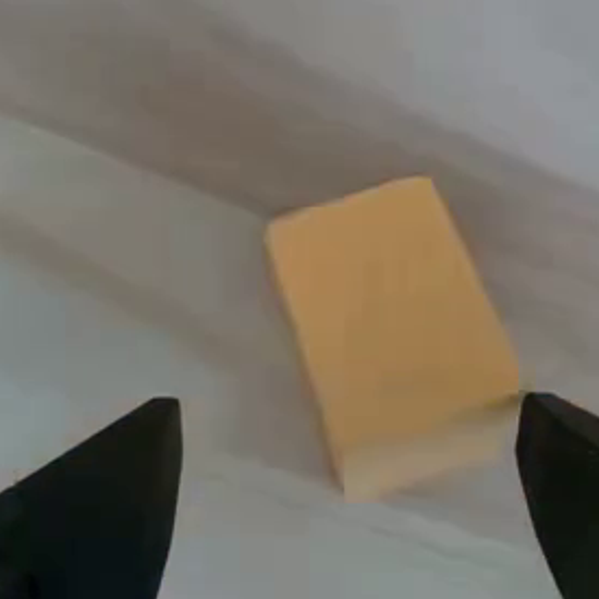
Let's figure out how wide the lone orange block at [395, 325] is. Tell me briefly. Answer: The lone orange block at [395, 325] measures 0.032 m across.
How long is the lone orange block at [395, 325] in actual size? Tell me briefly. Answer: The longest side of the lone orange block at [395, 325] is approximately 0.053 m.
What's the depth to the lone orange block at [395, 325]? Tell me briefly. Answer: Along the camera's viewing axis, the lone orange block at [395, 325] is 0.114 m out.
